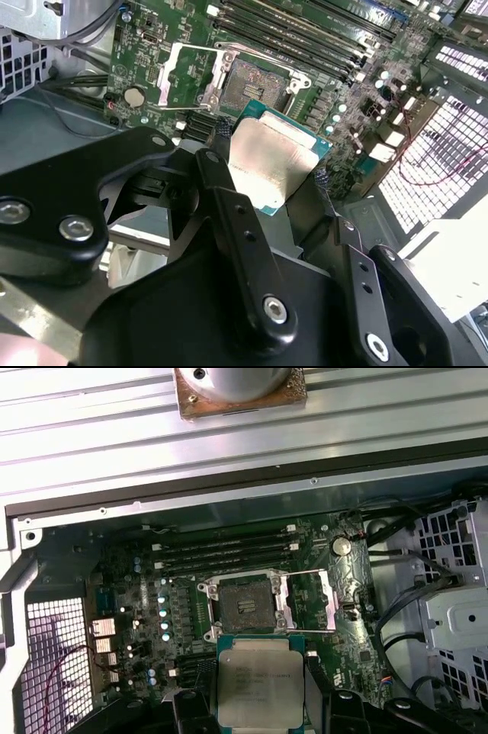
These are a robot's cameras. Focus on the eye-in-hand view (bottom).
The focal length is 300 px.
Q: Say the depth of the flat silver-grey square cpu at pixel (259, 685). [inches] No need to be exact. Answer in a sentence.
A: The flat silver-grey square cpu at pixel (259, 685) sits 6 inches from the camera.
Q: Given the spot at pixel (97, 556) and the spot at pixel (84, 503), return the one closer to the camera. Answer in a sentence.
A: In this photo, of the spot at pixel (97, 556) and the spot at pixel (84, 503), the one closer to the camera is the spot at pixel (84, 503).
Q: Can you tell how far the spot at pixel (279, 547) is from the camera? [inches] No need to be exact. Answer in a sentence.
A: Looking through the camera, the spot at pixel (279, 547) is about 13 inches away.
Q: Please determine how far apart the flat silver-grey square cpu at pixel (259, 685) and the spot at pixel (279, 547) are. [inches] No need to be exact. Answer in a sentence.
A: distance from the flat silver-grey square cpu at pixel (259, 685) to the spot at pixel (279, 547) is roughly 8 inches
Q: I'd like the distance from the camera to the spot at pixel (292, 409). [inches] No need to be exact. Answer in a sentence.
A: From where the picture was taken, the spot at pixel (292, 409) is about 15 inches away.
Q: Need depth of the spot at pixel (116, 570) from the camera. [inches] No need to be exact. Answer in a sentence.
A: The z-distance from the camera to the spot at pixel (116, 570) is 13 inches.
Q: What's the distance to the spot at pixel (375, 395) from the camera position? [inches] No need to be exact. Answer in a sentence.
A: The spot at pixel (375, 395) has a depth from the camera of 15 inches.
